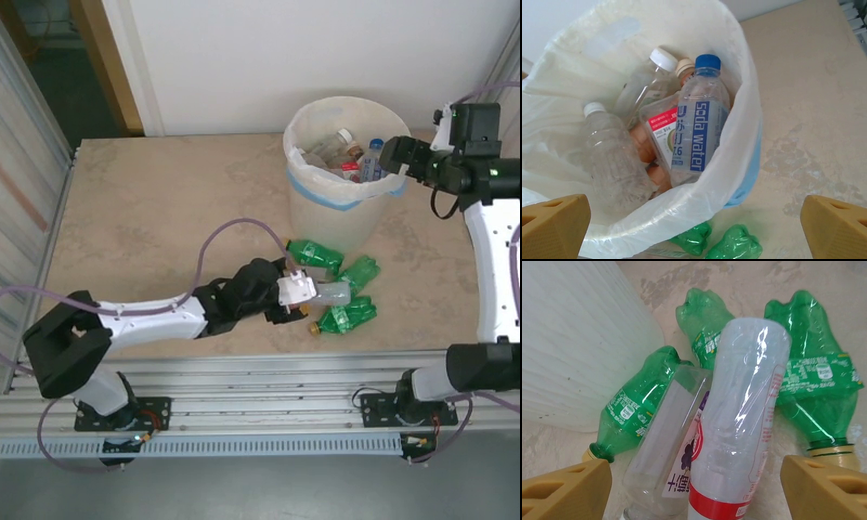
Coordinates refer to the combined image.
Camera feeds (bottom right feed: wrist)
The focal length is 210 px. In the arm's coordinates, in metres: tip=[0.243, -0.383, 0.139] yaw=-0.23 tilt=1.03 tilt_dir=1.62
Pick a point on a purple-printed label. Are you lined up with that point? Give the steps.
Purple-printed label: pixel (679, 475)
Where the gripper would land if lowered vertically: (731, 480)
Error right in the image ≈ -0.047 m
Error up in the image ≈ 0.007 m
Image right, in the arm's axes = (cos(yaw), sin(yaw)) = (cos(-0.23), sin(-0.23)) = (0.974, -0.228)
Image up, in the arm's axes = (-sin(yaw), cos(yaw)) = (0.228, 0.974)
Move = error right · image right + error up · image up = -0.047 · (0.974, -0.228) + 0.007 · (0.228, 0.974) = (-0.044, 0.018) m
Target = tip + move = (0.243, -0.383) + (-0.044, 0.018) = (0.199, -0.365) m
Length of the move = √((-0.044)² + 0.018²) = 0.048 m
Lined up (within 0.02 m)? 0.048 ≥ 0.02, so no
